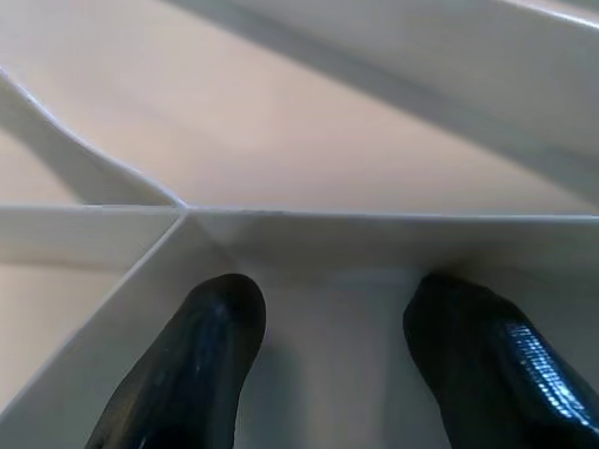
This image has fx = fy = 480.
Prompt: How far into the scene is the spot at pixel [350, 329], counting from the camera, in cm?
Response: 10.0

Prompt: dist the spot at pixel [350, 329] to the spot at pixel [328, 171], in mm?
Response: 41

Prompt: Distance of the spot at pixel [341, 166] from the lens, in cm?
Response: 12.0

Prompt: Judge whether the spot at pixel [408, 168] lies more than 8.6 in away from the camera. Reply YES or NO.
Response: NO.

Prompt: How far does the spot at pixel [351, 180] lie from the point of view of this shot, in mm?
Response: 117

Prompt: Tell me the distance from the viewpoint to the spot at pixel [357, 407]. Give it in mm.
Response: 97

